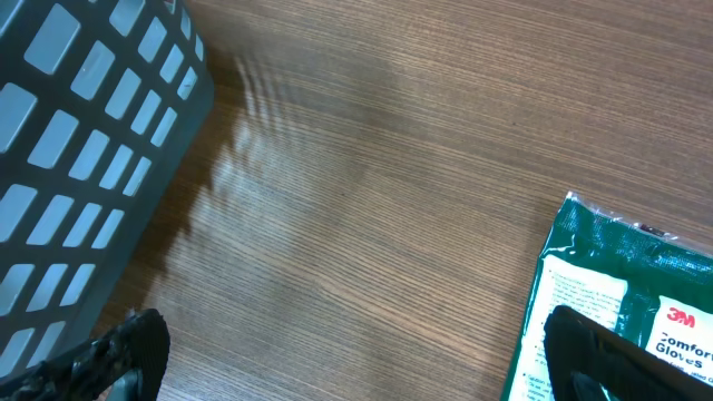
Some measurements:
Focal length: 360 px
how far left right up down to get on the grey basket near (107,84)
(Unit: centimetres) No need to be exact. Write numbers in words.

Left thirteen centimetres, then up five centimetres.

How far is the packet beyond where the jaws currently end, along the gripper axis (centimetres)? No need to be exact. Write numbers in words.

Twelve centimetres.

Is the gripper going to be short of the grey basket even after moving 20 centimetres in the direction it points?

Nope.

